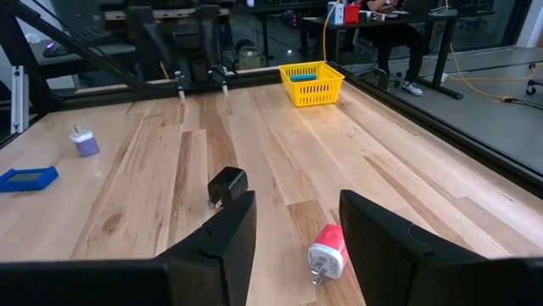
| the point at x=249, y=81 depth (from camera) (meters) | 0.768 |
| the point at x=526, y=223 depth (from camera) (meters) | 0.275 |
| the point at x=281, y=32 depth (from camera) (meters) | 3.965 |
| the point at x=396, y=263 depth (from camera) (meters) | 0.066 |
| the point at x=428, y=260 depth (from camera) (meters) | 0.057 |
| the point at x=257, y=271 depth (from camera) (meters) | 0.248 |
